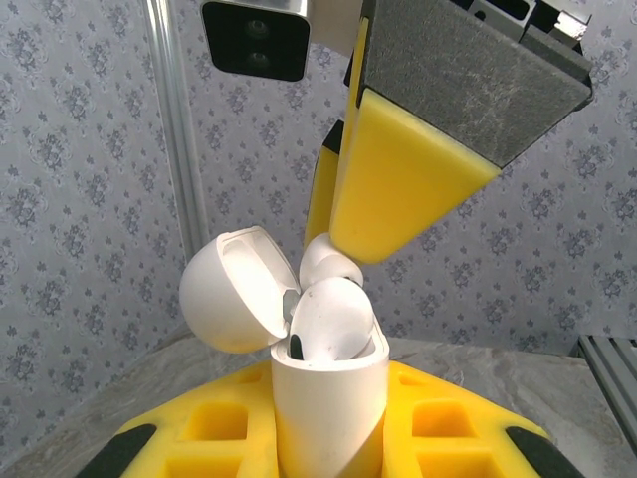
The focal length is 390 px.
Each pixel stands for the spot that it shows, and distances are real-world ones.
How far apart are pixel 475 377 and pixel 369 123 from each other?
57.8cm

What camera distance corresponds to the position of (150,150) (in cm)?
71.9

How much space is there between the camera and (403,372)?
0.080m

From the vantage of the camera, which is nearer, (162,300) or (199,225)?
(162,300)

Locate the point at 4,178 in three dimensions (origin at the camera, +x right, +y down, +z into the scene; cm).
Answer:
(-40.0, -7.6, 48.4)

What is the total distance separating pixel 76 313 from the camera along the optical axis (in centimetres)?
58.1

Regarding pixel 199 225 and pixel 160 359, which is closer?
pixel 160 359

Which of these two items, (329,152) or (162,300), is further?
(162,300)

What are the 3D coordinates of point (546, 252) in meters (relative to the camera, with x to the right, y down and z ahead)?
(0.369, 0.021, 0.639)

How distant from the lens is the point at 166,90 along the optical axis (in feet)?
2.394

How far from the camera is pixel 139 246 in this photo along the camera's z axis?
701mm

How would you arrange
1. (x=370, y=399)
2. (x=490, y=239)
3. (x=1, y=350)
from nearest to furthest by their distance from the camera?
(x=370, y=399) → (x=1, y=350) → (x=490, y=239)

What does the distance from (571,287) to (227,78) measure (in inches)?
27.72

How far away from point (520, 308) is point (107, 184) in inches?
28.63

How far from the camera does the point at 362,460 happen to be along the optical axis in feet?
0.209

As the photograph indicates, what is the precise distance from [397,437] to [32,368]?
628 millimetres

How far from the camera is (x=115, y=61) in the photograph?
638 millimetres

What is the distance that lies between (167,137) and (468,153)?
2.531 ft

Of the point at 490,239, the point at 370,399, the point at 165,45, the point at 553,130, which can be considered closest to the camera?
the point at 370,399

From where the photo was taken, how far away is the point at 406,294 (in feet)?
2.414

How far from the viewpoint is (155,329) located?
74.1 centimetres

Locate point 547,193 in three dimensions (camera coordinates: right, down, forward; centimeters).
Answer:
(35.5, -7.3, 61.3)

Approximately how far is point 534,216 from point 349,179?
2.077 feet
